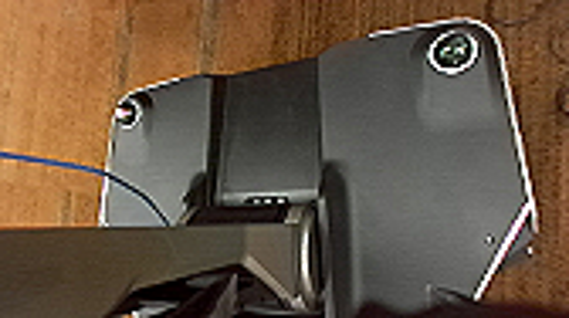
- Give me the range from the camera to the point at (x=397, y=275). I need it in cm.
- roughly 36 centimeters
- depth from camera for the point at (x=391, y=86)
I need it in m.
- roughly 0.41 meters
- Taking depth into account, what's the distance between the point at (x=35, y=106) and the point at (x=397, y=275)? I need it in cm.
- roughly 132 centimeters
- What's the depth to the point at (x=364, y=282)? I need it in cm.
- roughly 36 centimeters
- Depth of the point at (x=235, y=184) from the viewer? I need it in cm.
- roughly 51 centimeters
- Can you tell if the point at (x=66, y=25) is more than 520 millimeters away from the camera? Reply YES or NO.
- YES
